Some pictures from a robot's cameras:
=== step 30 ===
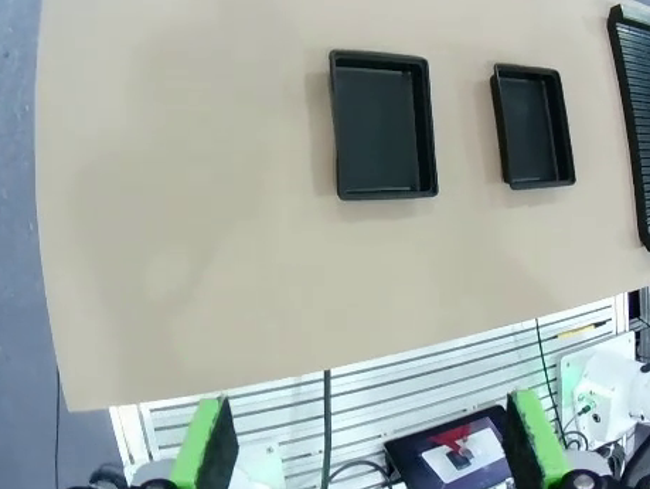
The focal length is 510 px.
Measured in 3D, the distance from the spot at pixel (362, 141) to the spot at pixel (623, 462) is 97.2 cm.
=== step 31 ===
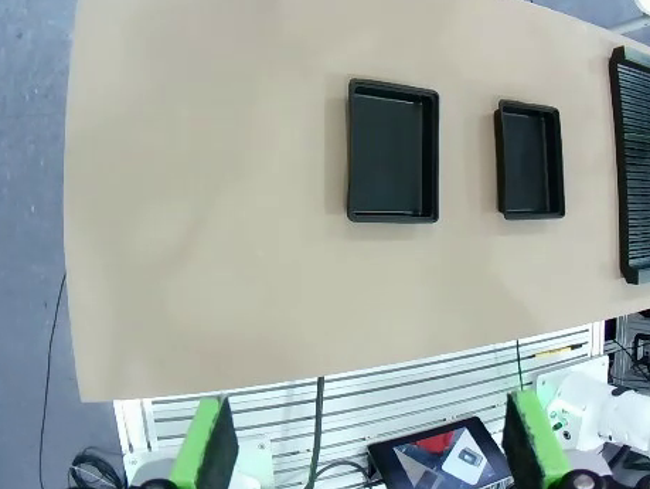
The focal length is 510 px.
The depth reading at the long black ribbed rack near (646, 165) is 89.8 cm.
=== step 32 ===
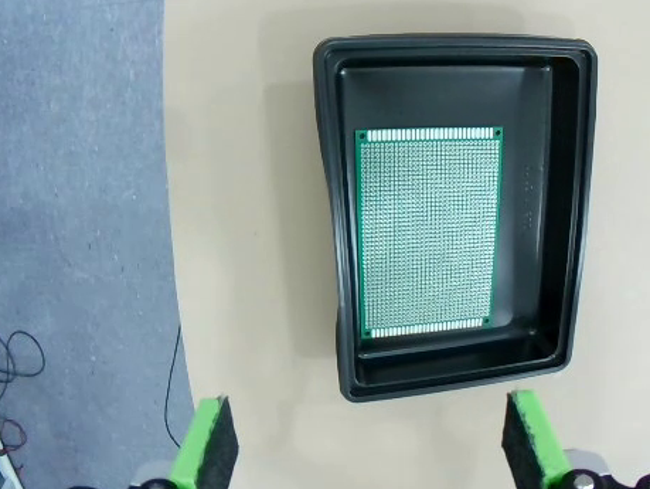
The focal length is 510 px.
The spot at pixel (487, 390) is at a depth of 31.7 cm.
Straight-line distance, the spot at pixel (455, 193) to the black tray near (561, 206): 5.9 cm.
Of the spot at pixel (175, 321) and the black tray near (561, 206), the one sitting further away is the spot at pixel (175, 321).
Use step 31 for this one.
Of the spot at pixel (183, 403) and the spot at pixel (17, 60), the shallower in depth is the spot at pixel (183, 403).
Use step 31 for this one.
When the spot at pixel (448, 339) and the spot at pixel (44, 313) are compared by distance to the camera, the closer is the spot at pixel (448, 339).
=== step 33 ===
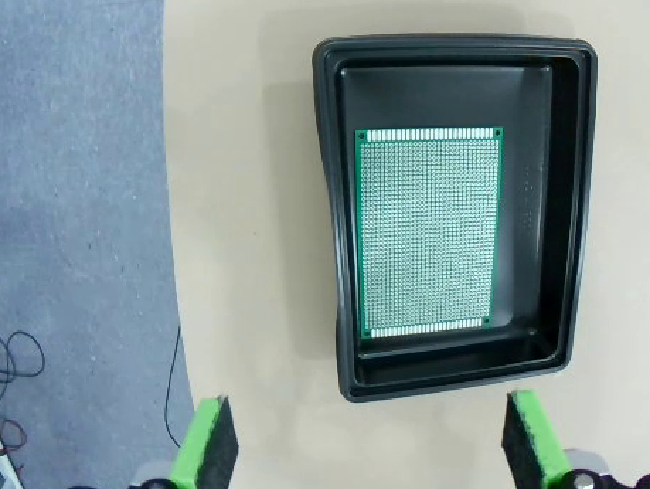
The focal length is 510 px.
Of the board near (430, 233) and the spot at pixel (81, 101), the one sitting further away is the spot at pixel (81, 101).
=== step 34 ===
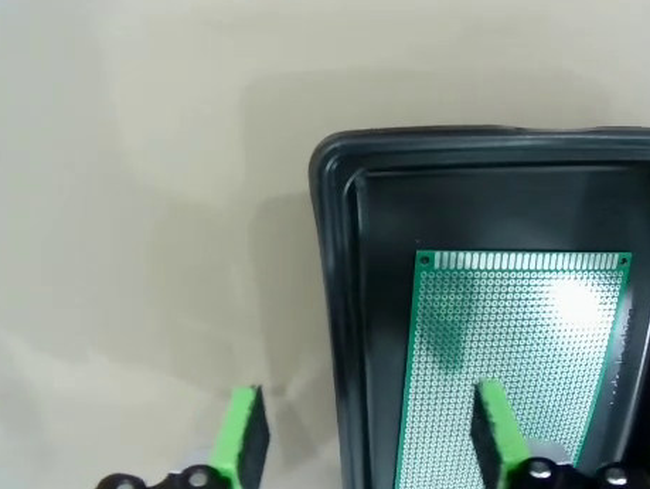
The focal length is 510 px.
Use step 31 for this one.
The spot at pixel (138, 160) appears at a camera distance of 58.0 cm.
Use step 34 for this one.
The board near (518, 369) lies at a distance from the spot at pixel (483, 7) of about 12.4 cm.
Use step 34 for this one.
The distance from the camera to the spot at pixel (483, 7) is 13.5 cm.
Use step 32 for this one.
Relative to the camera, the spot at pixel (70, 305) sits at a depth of 120.7 cm.
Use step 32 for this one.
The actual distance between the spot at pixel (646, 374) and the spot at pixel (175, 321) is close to 109.8 cm.
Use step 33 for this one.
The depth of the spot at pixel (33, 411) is 131.7 cm.
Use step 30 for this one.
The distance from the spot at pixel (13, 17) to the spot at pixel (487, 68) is 134.1 cm.
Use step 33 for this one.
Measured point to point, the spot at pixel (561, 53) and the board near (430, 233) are 11.8 cm apart.
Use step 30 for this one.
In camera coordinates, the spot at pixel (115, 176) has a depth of 54.5 cm.
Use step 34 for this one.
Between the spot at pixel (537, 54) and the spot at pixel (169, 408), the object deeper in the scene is the spot at pixel (169, 408).
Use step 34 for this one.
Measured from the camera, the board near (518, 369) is 17.3 cm away.
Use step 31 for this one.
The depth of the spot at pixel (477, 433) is 90.5 cm.
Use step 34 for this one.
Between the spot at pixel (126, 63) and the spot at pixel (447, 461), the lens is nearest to the spot at pixel (126, 63).
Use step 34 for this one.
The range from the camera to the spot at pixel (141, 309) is 16.0 cm.
